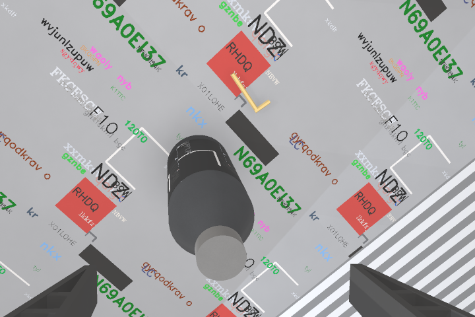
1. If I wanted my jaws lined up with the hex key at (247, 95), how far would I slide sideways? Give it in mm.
Something like 48mm to the right.
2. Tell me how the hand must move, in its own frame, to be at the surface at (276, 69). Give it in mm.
Estimate: 74mm to the right, 100mm up and 275mm forward.
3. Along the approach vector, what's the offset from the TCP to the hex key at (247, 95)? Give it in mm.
Close to 275mm.
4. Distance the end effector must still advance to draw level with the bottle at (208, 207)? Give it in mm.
The bottle at (208, 207) is 142mm ahead.
